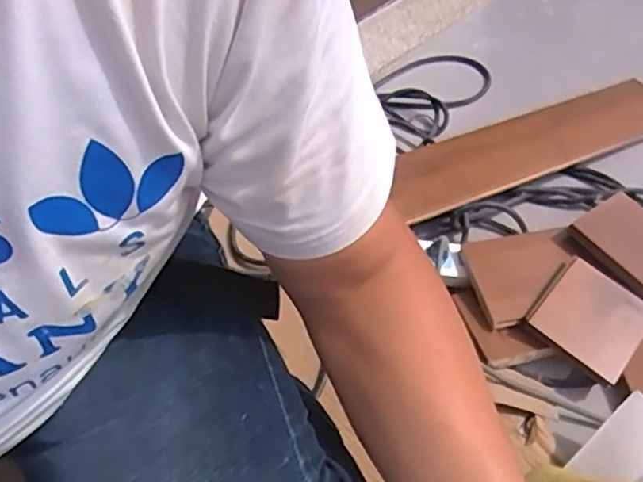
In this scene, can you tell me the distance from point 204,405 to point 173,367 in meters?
0.036

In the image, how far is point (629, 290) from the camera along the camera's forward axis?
0.765 meters

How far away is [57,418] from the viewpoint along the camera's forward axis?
1.255ft

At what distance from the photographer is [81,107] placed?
231mm

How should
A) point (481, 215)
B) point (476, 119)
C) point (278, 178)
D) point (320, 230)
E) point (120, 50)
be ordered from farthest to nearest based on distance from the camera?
point (476, 119) > point (481, 215) > point (320, 230) > point (278, 178) > point (120, 50)

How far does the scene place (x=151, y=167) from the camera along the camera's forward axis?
26.5cm

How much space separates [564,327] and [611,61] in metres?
0.696

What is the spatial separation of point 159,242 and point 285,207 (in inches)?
2.62

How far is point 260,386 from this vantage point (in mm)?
382

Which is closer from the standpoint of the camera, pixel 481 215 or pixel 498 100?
pixel 481 215

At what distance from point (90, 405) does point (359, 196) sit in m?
0.201

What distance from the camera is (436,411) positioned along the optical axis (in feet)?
1.162

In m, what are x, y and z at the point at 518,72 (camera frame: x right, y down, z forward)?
(0.383, -0.328, 1.179)

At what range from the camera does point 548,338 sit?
0.729 m

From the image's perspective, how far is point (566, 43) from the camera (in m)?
1.261

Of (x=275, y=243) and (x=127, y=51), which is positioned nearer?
(x=127, y=51)

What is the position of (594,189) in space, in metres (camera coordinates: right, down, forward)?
(0.428, -0.082, 0.945)

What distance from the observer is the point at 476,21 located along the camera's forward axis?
4.266 feet

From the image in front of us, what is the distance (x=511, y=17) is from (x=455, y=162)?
57.5cm

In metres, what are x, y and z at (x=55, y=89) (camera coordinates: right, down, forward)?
(-0.094, -0.054, 0.222)

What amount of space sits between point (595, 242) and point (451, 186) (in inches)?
8.38

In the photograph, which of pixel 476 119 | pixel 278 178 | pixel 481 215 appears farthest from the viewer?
pixel 476 119
